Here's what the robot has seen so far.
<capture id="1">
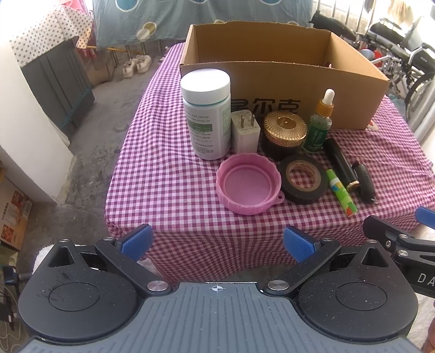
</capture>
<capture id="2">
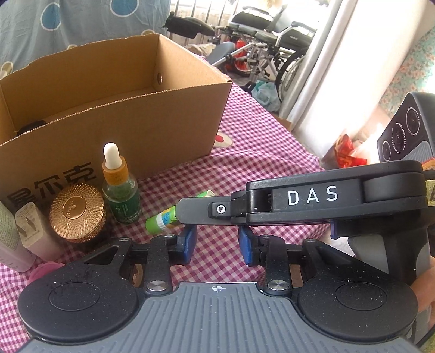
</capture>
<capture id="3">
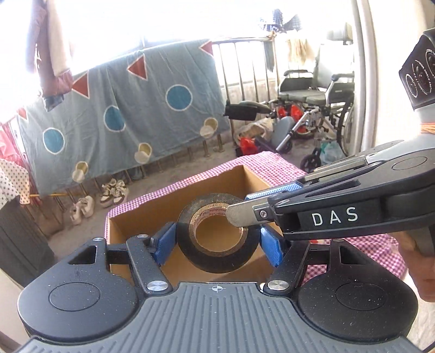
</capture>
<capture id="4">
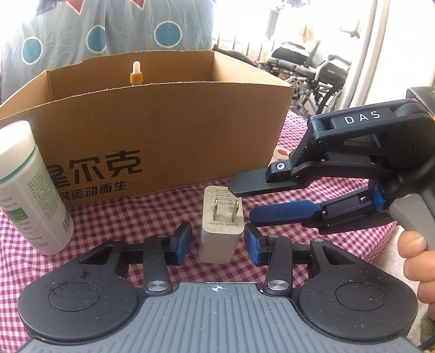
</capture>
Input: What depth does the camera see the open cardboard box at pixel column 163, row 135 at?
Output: Roughly 6.3 inches.
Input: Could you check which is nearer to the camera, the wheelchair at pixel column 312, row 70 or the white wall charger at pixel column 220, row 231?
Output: The white wall charger.
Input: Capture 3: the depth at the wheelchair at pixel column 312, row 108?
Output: Roughly 41.6 inches.
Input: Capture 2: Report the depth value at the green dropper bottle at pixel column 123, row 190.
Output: Roughly 5.9 inches.
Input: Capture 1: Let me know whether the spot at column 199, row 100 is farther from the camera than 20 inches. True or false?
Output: False.
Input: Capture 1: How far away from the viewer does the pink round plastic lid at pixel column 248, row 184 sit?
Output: Roughly 9.2 inches.
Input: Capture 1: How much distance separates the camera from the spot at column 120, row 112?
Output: Roughly 41.9 inches.
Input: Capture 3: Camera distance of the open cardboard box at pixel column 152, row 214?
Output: Roughly 15.3 inches.
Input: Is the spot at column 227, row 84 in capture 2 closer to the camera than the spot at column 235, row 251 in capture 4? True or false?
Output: False.
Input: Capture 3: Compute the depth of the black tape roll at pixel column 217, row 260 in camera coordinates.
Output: Roughly 5.1 inches.
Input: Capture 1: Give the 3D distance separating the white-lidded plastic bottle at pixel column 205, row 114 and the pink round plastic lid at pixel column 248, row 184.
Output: Roughly 3.6 inches.
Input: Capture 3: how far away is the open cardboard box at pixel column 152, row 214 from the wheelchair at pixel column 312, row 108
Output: Roughly 42.1 inches.
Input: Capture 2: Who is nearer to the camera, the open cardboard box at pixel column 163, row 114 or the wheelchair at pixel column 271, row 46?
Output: The open cardboard box.
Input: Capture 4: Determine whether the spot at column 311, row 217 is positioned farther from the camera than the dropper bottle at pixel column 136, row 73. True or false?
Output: False.
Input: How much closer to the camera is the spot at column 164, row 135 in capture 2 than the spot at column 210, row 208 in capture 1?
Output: 1.2 inches.
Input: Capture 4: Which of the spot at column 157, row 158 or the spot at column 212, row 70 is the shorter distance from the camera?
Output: The spot at column 157, row 158.
